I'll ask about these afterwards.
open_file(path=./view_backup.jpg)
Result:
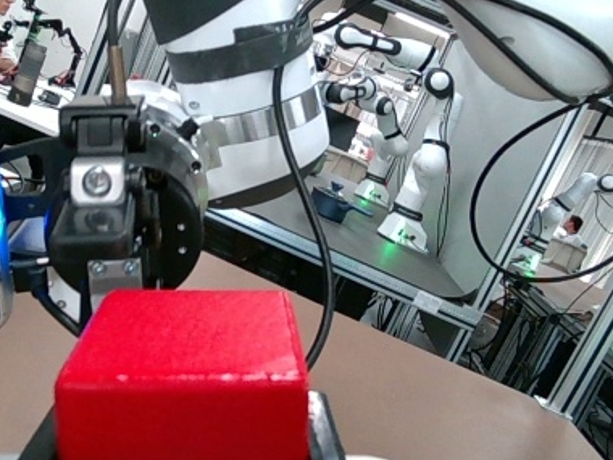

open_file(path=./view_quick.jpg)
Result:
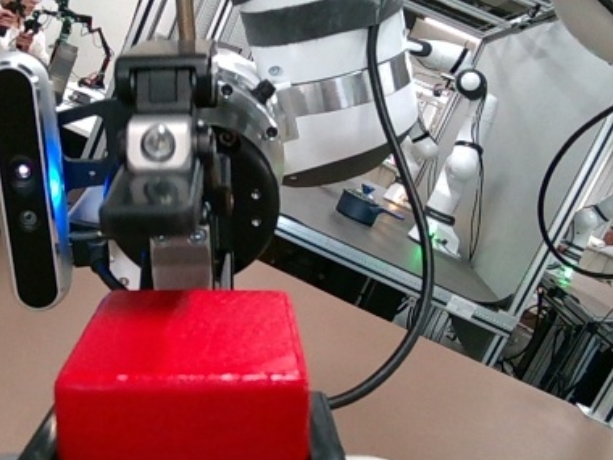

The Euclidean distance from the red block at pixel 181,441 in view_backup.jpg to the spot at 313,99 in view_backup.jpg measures 0.34 m.
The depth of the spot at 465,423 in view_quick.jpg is 1.03 m.
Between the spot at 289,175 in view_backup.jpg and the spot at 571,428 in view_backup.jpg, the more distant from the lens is the spot at 571,428 in view_backup.jpg.
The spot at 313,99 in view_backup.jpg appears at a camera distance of 0.43 m.
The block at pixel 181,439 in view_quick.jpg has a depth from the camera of 0.11 m.
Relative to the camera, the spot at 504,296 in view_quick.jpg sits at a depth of 2.19 m.
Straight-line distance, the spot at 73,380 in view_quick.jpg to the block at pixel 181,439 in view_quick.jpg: 0.02 m.
